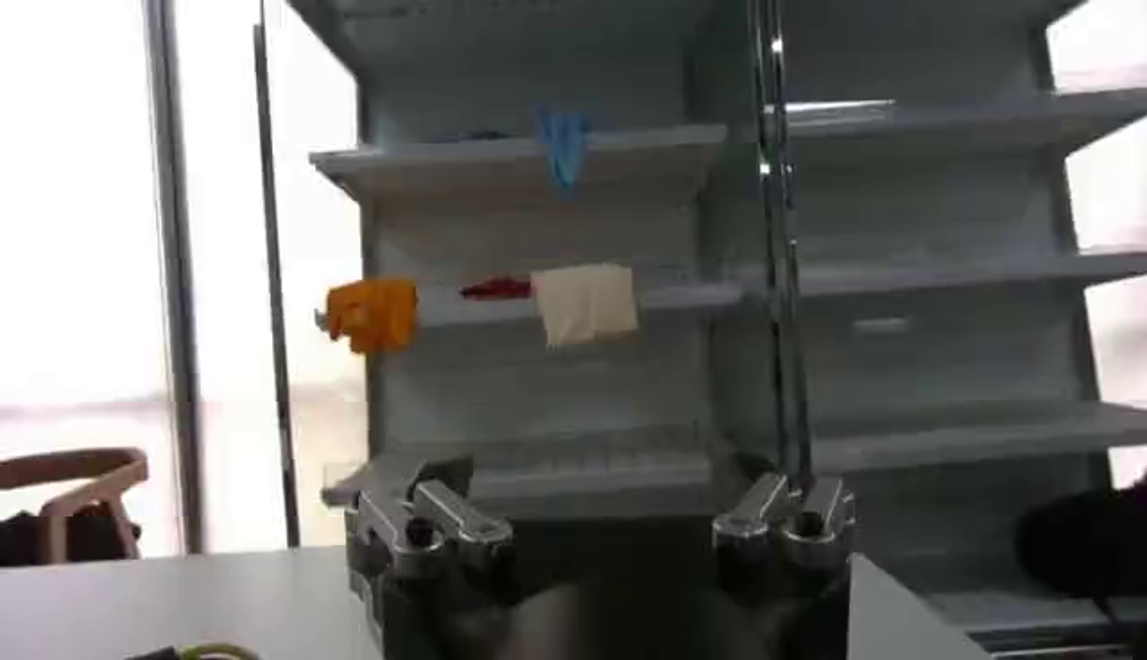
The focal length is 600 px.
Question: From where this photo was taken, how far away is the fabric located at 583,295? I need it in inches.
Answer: 47.6

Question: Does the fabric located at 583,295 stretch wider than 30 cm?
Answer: no

